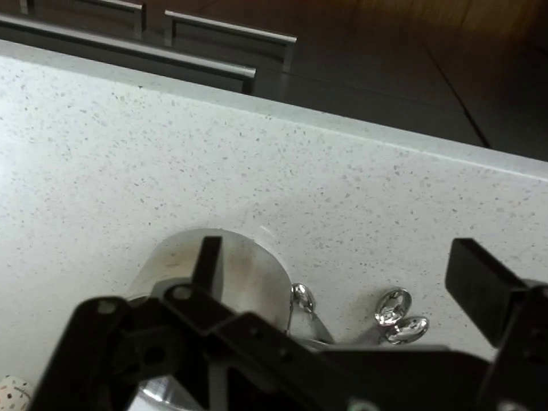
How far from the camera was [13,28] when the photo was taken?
41.0 centimetres

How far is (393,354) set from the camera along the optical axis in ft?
0.316

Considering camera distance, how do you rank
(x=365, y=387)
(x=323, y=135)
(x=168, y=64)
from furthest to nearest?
1. (x=168, y=64)
2. (x=323, y=135)
3. (x=365, y=387)

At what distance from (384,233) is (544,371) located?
30.6 cm

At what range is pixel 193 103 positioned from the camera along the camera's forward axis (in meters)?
0.344

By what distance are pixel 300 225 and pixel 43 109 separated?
25.6 centimetres

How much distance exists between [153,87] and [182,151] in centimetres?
5.9

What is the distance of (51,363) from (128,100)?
302 millimetres

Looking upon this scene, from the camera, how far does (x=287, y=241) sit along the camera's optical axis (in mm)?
408

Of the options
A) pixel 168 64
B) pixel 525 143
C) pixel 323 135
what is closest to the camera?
pixel 323 135

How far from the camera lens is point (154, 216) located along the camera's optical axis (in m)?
0.416

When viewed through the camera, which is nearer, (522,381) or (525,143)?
(522,381)

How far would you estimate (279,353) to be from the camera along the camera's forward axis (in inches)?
3.38

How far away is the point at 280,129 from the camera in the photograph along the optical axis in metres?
0.345

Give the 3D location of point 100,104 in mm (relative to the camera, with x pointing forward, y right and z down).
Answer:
(357, -151, -87)

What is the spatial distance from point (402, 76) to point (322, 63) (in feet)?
0.366

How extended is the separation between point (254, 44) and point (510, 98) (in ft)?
1.167

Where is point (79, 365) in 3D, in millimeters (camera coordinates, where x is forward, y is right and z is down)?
(86, -41, 33)

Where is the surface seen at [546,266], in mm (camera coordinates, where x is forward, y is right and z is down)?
(379, 238, 54)

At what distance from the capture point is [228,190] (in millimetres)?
385

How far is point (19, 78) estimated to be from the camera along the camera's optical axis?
0.355 m

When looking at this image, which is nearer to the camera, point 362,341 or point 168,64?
point 168,64

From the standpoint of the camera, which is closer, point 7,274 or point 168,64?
point 168,64
